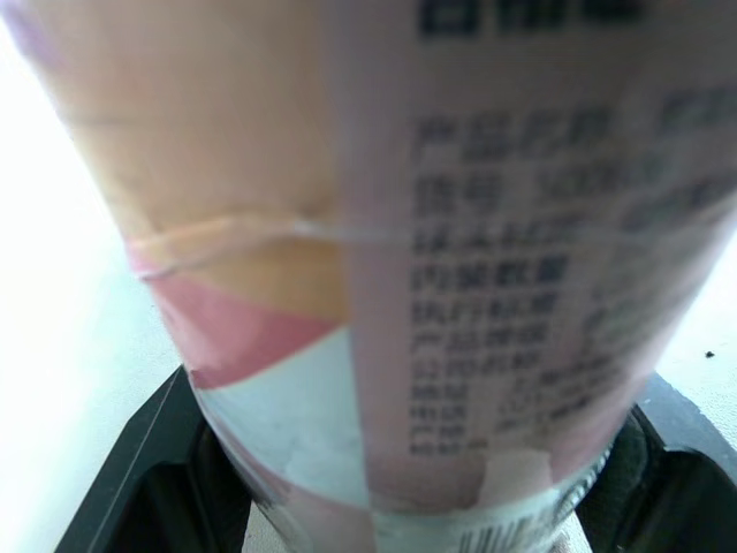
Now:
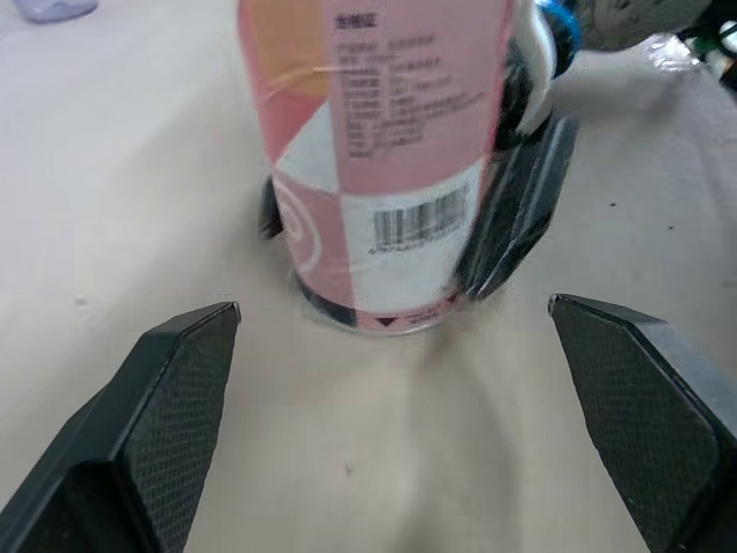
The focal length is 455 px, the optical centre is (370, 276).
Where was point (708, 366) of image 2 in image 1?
on the gripper
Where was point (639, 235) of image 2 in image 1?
out of view
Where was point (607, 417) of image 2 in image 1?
on the gripper
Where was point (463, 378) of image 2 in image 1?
out of view
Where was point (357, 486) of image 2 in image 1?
out of view
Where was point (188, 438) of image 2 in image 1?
on the gripper
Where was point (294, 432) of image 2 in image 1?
out of view
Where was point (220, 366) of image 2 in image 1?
on the gripper
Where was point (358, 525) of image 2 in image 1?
out of view
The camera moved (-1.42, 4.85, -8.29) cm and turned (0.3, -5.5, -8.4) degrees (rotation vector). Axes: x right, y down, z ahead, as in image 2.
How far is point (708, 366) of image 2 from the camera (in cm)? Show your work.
Match in image 1: it moves with the camera, so can't triangulate
Depth ≈ 6.6 cm
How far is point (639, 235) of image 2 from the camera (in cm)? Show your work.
Match in image 1: out of view, so can't triangulate
Depth ≈ 15.7 cm
